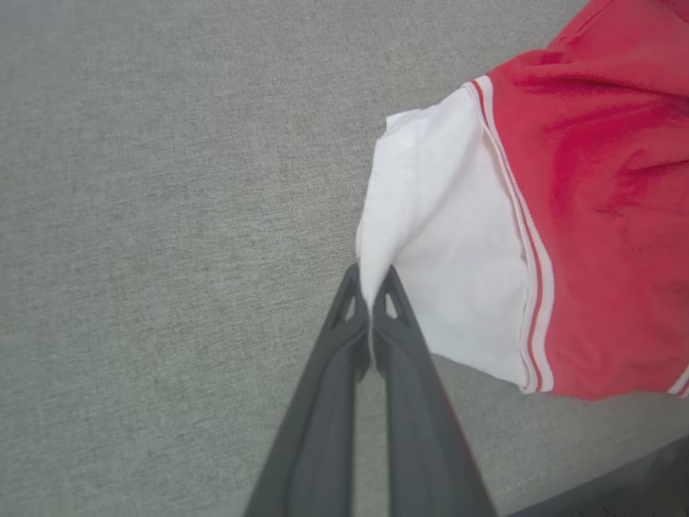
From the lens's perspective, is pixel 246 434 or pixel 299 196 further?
pixel 299 196

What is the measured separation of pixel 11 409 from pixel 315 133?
18.9cm

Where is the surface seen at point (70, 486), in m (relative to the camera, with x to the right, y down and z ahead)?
(-0.114, 0.095, 0.157)

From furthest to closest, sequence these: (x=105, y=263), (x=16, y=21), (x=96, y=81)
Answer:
1. (x=16, y=21)
2. (x=96, y=81)
3. (x=105, y=263)

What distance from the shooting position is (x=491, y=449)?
0.163 m

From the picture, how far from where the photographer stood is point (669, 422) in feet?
0.557

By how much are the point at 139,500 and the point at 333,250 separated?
5.26 inches

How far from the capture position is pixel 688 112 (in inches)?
7.13

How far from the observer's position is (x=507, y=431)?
0.164 meters

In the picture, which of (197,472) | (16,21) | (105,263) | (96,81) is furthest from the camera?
(16,21)

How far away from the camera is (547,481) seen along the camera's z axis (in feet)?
0.545

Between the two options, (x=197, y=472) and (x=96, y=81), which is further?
(x=96, y=81)

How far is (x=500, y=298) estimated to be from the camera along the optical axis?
0.532 ft

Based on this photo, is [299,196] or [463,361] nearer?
[463,361]

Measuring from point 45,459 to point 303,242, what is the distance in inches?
5.61

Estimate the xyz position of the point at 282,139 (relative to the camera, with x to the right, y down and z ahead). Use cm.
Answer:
(-3.3, -6.5, 19.6)

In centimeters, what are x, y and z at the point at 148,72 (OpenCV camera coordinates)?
(-11.5, -11.0, 21.6)

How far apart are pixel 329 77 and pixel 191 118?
0.081 metres

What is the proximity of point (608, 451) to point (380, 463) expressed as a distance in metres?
0.122

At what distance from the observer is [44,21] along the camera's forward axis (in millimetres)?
241

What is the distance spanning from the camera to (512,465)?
16.4cm

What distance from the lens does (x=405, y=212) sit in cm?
14.7

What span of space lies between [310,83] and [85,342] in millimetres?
174
